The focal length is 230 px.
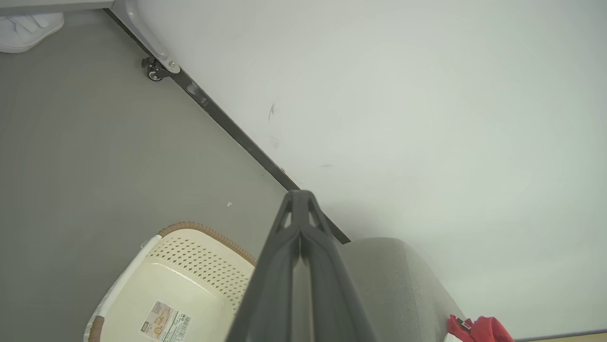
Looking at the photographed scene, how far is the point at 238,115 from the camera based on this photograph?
0.705 m

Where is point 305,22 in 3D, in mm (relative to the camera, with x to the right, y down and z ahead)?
(4, -325, 527)

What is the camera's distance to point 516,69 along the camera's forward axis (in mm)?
509

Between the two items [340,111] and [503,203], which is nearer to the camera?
[340,111]

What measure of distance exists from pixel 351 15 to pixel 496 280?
4.180 ft

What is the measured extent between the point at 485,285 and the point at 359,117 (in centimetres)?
108.1

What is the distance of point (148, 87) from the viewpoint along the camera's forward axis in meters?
0.575

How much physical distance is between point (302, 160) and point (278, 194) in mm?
148

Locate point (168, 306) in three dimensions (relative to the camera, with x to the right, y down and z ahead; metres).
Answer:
(-0.242, 0.255, 0.401)

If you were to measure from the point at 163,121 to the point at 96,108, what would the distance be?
13.8cm

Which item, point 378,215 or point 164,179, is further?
point 378,215

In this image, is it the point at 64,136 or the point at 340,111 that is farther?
the point at 340,111

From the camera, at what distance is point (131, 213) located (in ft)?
1.403

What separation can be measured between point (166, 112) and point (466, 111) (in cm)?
77.5

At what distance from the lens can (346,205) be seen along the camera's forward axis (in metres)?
0.873

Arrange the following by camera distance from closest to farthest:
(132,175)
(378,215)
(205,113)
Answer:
(132,175), (205,113), (378,215)

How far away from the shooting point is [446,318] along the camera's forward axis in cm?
55.0

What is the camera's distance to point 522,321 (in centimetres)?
122.6

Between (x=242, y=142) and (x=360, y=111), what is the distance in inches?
15.15

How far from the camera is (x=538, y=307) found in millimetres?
1111

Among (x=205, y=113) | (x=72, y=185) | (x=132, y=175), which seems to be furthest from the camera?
(x=205, y=113)

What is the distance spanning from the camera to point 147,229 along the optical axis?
439 millimetres

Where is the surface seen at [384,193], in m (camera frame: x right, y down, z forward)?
(0.282, 0.104, 0.806)
